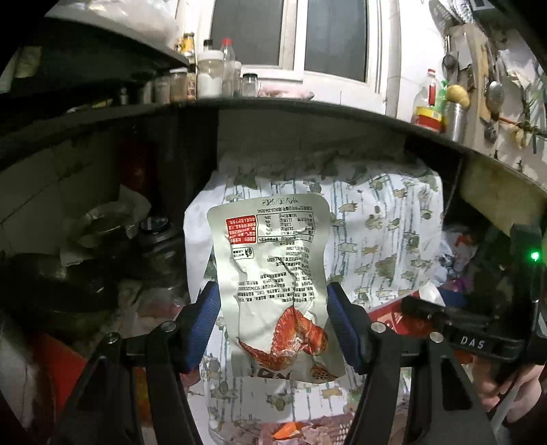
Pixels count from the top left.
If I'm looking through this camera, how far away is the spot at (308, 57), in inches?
25.6 in
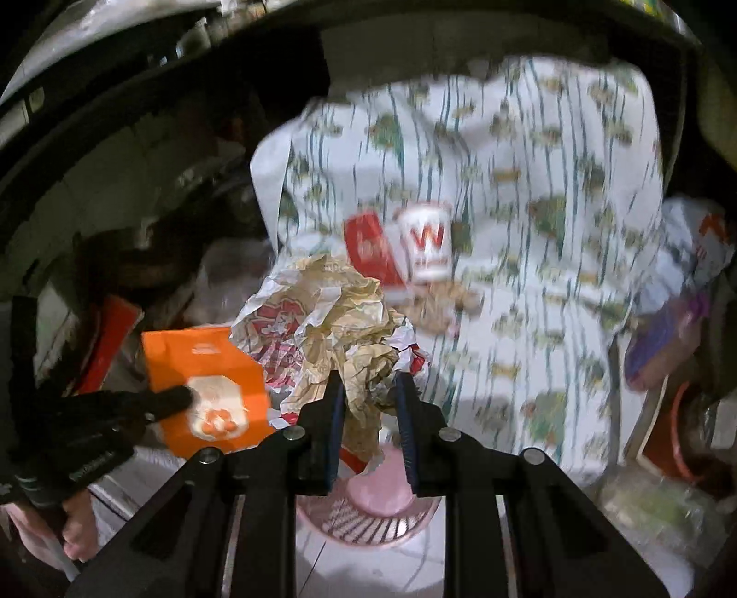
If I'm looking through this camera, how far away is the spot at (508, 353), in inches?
13.5 in
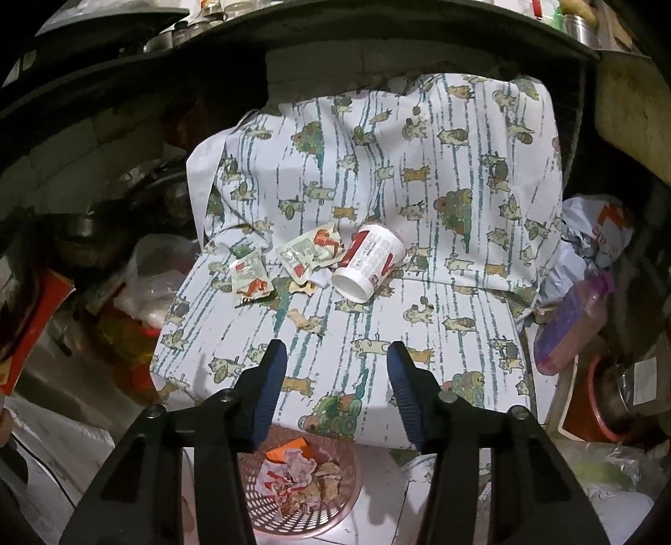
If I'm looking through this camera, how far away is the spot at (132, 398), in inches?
17.8 in
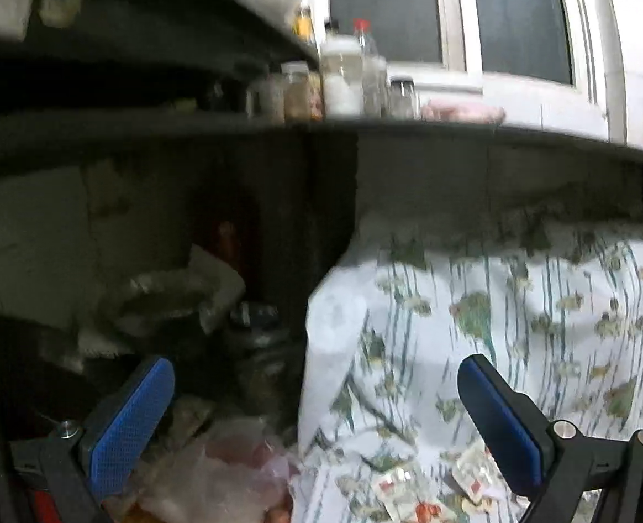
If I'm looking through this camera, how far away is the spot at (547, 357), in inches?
16.2 in
